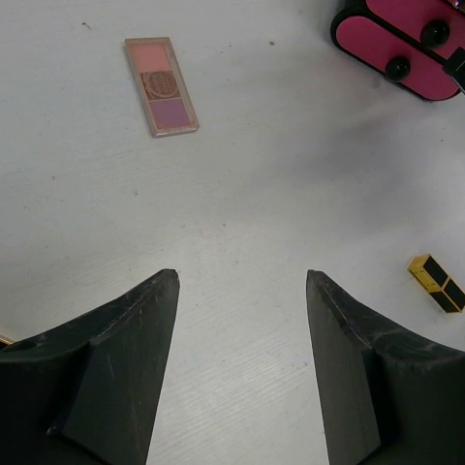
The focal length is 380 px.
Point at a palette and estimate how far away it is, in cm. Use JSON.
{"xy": [163, 92], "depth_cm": 38.0}
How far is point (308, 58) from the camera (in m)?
0.468
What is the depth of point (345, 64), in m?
0.490
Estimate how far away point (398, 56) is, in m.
0.464
